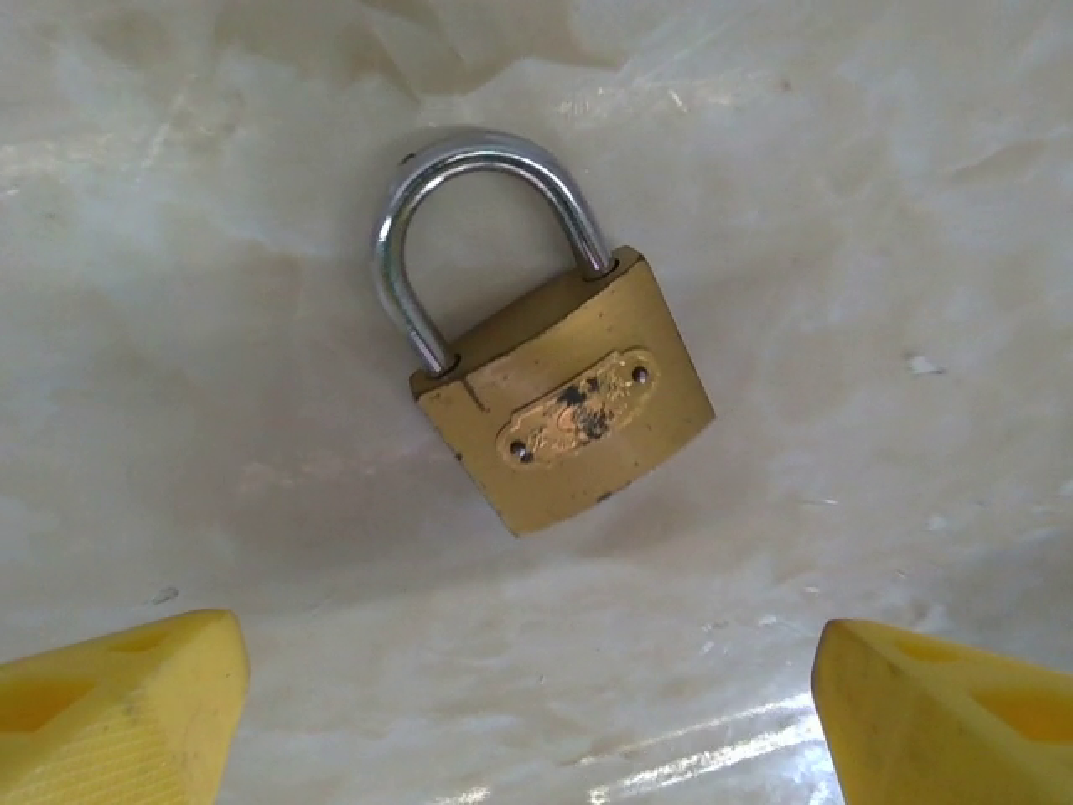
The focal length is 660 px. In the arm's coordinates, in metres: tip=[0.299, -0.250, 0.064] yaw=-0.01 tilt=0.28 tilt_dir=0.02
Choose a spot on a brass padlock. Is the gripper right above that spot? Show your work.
Brass padlock: pixel (572, 393)
Going straight down, the gripper lands at: (475, 502)
Gap right in the picture: about 0.017 m
Gap up in the picture: about 0.023 m
Picture right, in the arm's axes = (cos(yaw), sin(yaw)) = (cos(-0.01), sin(-0.01)) = (1.000, -0.010)
Picture up, in the arm's axes = (-sin(yaw), cos(yaw)) = (0.010, 1.000)
Move = gap right * picture right + gap up * picture up = 0.017 * (1.000, -0.010) + 0.023 * (0.010, 1.000) = (0.017, 0.023) m
Target = tip + move = (0.299, -0.250) + (0.017, 0.023) = (0.316, -0.227) m
Length of the move = sqrt(0.017^2 + 0.023^2) = 0.029 m
Lined up (within 0.02 m)? 0.029 >= 0.02, so no
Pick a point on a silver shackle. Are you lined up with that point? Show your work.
Silver shackle: pixel (466, 151)
Going straight down, the gripper lands at: (475, 502)
Gap right in the picture: about 0.001 m
Gap up in the picture: about 0.063 m
Picture right, in the arm's axes = (cos(yaw), sin(yaw)) = (cos(-0.01), sin(-0.01)) = (1.000, -0.010)
Picture up, in the arm's axes = (-sin(yaw), cos(yaw)) = (0.010, 1.000)
Move = gap right * picture right + gap up * picture up = 0.001 * (1.000, -0.010) + 0.063 * (0.010, 1.000) = (0.002, 0.063) m
Target = tip + move = (0.299, -0.250) + (0.002, 0.063) = (0.301, -0.187) m
Length of the move = sqrt(0.002^2 + 0.063^2) = 0.063 m
Lined up (within 0.02 m)? 0.063 >= 0.02, so no
